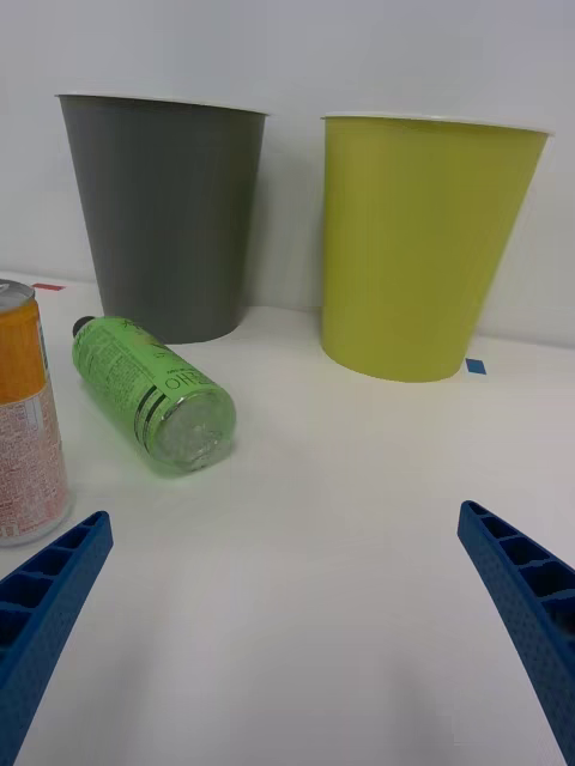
Please tell me the depth of the green-labelled plastic bottle as seen from the camera. (Unit: millimetres)
296 mm, roughly.

How wide is the green-labelled plastic bottle, so I know how far to open the claw, in millimetres?
Something like 68 mm.

Tell which is farther away: the orange can or the gray bin near x=167, y=216.
I'd go with the gray bin.

How wide should I open the fingers to get around the light green bin near x=419, y=245, in millimetres?
The light green bin near x=419, y=245: about 168 mm.

